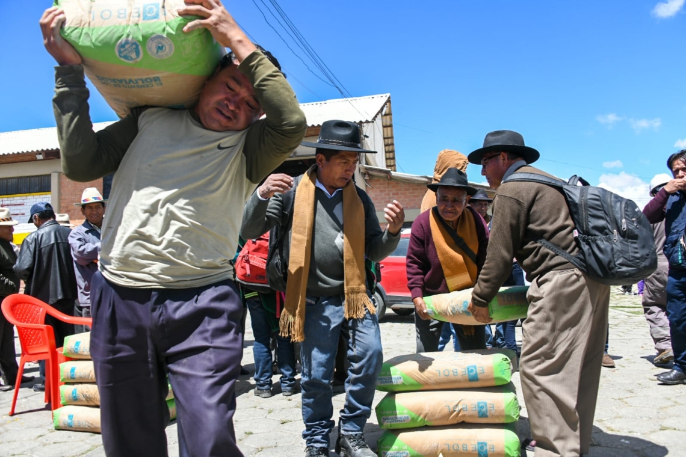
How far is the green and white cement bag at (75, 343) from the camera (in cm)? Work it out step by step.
Edges: (63, 345), (89, 345)
Real size ~ 21.8 cm
Apparent size = 89 - 63 = 26 px
Focal length ~ 530 px
Distance = focal length * real size / apparent size = 530 * 21.8 / 26 = 444.4 cm
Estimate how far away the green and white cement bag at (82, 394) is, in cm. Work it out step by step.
Edges: (60, 395), (99, 395)
Real size ~ 31.7 cm
Apparent size = 99 - 60 = 39 px
Distance = focal length * real size / apparent size = 530 * 31.7 / 39 = 430.8 cm
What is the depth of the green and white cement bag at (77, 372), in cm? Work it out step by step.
Edges: (59, 371), (94, 371)
Real size ~ 28.1 cm
Apparent size = 94 - 59 = 35 px
Distance = focal length * real size / apparent size = 530 * 28.1 / 35 = 425.5 cm
